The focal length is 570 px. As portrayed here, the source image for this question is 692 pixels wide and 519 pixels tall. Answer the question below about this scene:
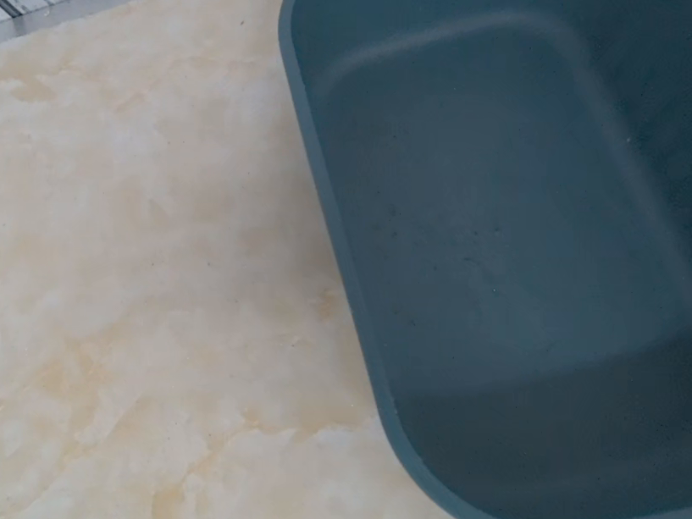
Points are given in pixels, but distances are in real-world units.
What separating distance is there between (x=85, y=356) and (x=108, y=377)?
0.053 ft

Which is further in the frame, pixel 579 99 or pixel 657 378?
pixel 579 99

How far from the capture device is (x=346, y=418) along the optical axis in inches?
9.94

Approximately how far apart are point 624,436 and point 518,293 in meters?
0.07

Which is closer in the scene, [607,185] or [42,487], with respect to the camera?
[42,487]

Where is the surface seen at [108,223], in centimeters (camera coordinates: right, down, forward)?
(-12.6, -1.8, 28.4)

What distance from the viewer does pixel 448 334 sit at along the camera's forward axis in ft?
0.87

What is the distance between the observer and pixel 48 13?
34.0 cm

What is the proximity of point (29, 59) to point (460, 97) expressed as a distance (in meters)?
0.25

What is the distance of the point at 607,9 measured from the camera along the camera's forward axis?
29.5 centimetres

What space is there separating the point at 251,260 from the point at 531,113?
0.15 meters

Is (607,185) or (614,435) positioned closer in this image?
(614,435)

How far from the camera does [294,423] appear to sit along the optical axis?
25.1 cm

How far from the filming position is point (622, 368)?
0.27m

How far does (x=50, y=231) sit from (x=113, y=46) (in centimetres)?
11.7

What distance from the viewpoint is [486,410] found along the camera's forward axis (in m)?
0.26

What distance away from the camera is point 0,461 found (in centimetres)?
23.7

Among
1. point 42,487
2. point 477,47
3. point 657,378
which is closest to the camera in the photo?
point 42,487

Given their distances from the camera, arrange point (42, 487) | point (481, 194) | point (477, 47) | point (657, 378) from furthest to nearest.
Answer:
point (477, 47), point (481, 194), point (657, 378), point (42, 487)

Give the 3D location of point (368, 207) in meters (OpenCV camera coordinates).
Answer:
(0.008, -0.023, 0.286)

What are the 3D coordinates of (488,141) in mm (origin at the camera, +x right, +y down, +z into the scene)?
(66, -53, 301)

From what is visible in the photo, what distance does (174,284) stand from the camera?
0.893ft

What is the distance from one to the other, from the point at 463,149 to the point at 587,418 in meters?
0.13
